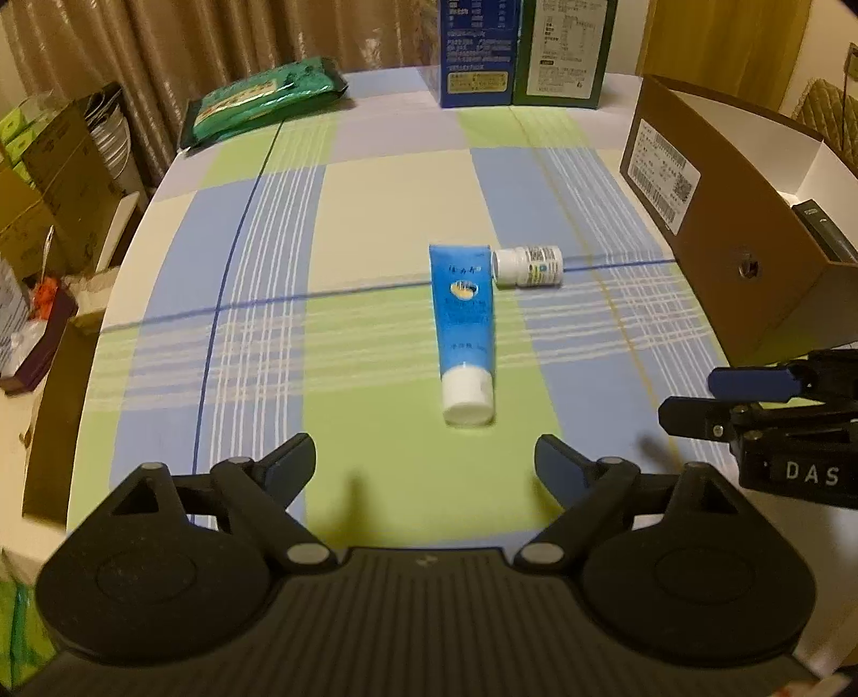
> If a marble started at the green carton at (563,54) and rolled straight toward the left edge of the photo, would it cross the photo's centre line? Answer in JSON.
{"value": "yes"}
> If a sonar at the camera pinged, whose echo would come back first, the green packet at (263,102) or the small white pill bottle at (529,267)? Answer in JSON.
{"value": "the small white pill bottle"}
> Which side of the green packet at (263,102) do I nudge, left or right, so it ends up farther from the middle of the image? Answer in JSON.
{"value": "right"}
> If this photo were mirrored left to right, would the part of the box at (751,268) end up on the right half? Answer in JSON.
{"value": "no"}
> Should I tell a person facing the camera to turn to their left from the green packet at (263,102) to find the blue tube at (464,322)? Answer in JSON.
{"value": "yes"}
